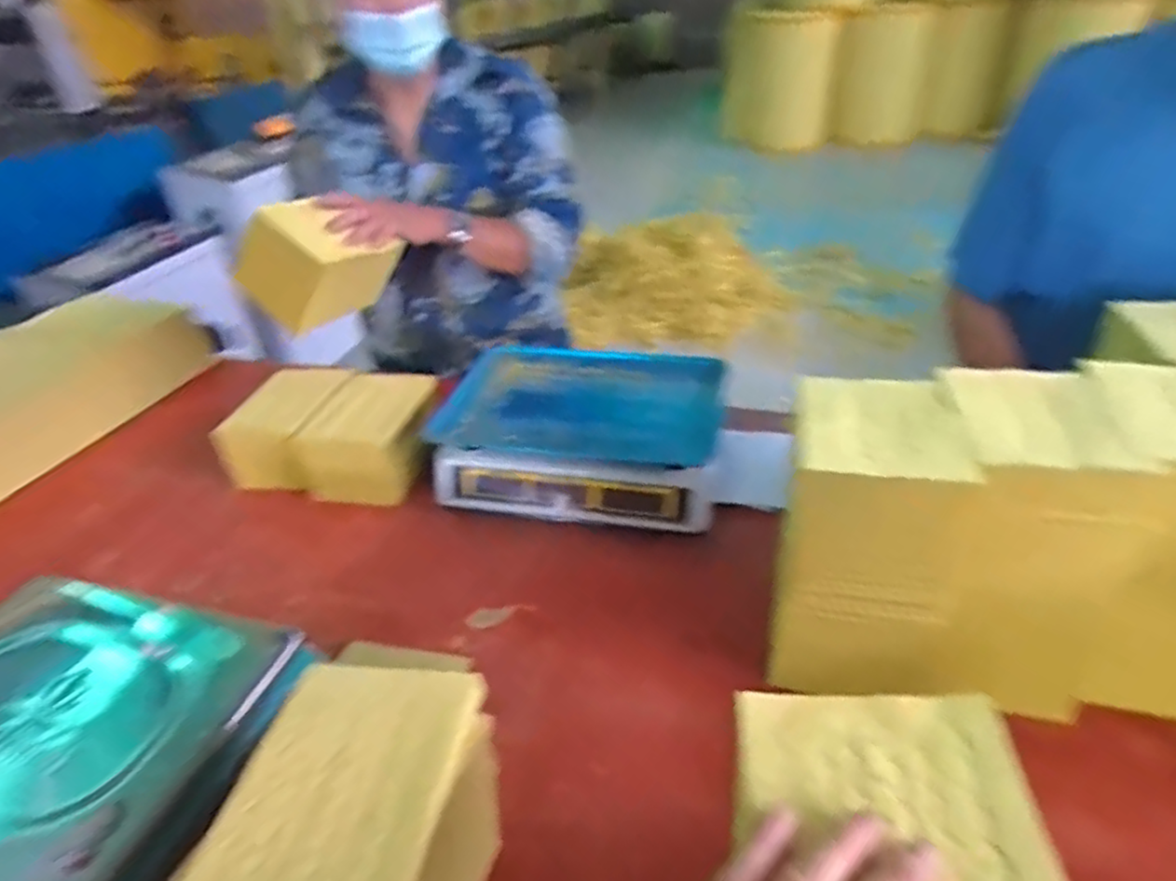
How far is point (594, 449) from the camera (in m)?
0.785
